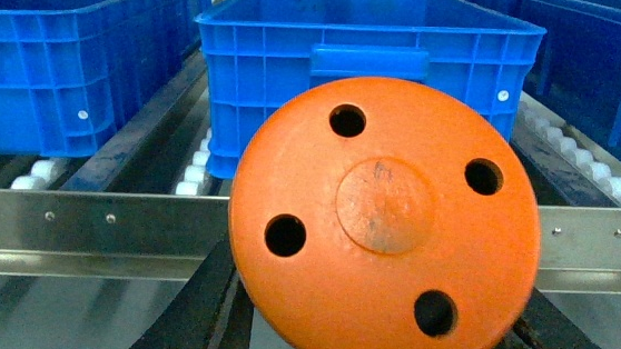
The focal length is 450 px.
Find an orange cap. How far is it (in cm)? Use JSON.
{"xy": [386, 228], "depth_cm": 6.4}
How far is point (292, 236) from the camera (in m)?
0.069
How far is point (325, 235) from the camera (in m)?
0.066
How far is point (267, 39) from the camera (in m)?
0.402
